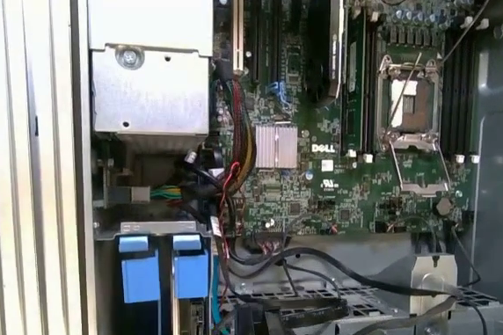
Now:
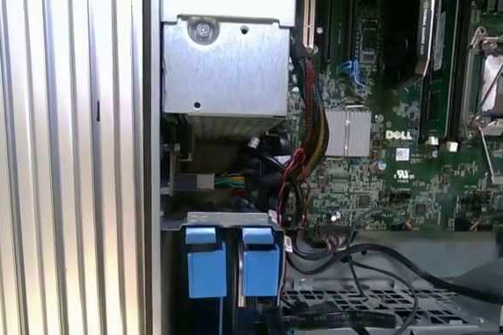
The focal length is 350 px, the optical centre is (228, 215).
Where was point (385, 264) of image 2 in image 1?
[317, 266]
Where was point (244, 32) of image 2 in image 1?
[167, 59]
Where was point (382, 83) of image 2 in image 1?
[306, 102]
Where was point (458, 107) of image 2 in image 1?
[372, 124]
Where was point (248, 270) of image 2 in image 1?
[179, 274]
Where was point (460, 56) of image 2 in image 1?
[371, 80]
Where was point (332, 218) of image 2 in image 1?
[266, 225]
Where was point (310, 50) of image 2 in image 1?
[240, 72]
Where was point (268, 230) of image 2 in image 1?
[197, 237]
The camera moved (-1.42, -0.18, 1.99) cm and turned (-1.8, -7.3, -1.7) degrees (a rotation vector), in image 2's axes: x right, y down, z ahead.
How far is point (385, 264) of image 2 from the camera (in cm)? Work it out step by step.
Same point in image 1: (317, 266)
Lens distortion: small
Corrected for the turn = (317, 266) rotated by (1.8, 7.3, 1.7) degrees = (364, 260)
Disparity in x = 364 - 385 = -21 px
Pixels from centre = 364 - 228 = 136 px
Depth = (focal length * move right - pixels from centre * move ahead) / disparity = (350 * (-1.42) - 136 * 1.99) / (-21) = (-497 - 270.64) / (-21) = -767.64 / (-21) = 36.6 cm
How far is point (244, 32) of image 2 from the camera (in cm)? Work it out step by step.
Same point in image 1: (167, 59)
Lens distortion: small
Corrected for the turn = (167, 59) rotated by (1.8, 7.3, 1.7) degrees = (216, 47)
Disparity in x = 216 - 244 = -28 px
Pixels from centre = 216 - 228 = -12 px
Depth = (focal length * move right - pixels from centre * move ahead) / disparity = (350 * (-1.42) - (-12) * 1.99) / (-28) = (-497 - (-23.88)) / (-28) = -473.12 / (-28) = 16.9 cm
